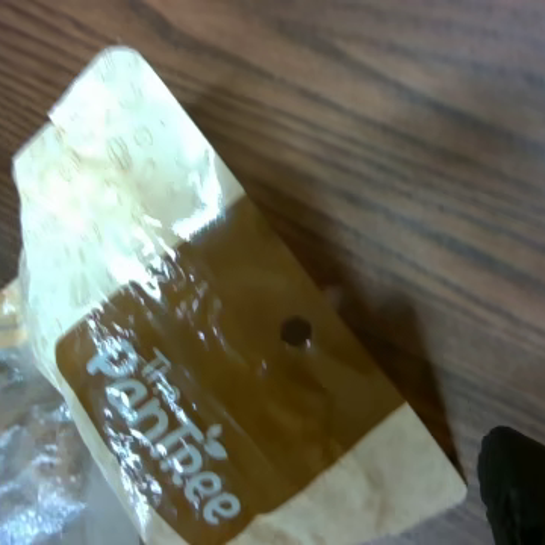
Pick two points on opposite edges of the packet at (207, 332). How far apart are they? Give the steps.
True size ≈ 7.1 cm
Edge pixels: (79, 430), (297, 264)
Size in pixels = √((297 − 79)² + (430 − 264)²) = 274 px
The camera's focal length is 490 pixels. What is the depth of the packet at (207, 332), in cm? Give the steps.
Depth = focal length × true size ÷ size in pixels = 490 × 7.1 ÷ 274 = 12.7 cm
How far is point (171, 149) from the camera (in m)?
0.112
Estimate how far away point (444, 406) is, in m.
0.142
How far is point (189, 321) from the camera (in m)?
0.117
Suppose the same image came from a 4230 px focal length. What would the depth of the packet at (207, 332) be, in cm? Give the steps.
Depth = focal length × true size ÷ size in pixels = 4230 × 7.1 ÷ 274 = 109.6 cm
